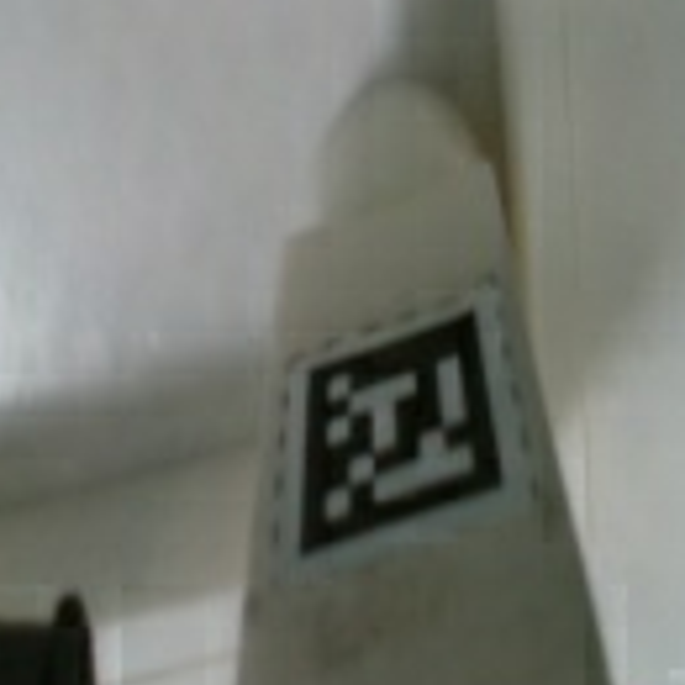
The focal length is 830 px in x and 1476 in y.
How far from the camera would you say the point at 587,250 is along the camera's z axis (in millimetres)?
118

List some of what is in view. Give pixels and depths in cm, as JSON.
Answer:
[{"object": "leg", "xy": [418, 450], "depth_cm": 8.4}]

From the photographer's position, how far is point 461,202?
0.361 ft

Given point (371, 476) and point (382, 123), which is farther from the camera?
point (382, 123)

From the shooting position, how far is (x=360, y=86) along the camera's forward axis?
13.5cm

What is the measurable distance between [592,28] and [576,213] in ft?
0.050

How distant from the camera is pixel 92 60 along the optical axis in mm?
135

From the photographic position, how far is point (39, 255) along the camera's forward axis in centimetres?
14.3

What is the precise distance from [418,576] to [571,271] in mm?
54

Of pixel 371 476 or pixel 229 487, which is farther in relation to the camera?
pixel 229 487

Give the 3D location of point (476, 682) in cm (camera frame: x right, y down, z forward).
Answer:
(1.1, 1.5, 6.7)

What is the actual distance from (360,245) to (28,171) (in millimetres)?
61

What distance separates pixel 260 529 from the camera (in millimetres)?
85

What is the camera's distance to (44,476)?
0.501ft

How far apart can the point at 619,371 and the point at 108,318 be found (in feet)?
0.278

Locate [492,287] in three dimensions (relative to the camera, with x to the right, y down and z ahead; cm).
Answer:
(1.8, -0.4, 9.7)

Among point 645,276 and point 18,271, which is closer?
point 645,276

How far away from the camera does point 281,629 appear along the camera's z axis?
0.250 feet
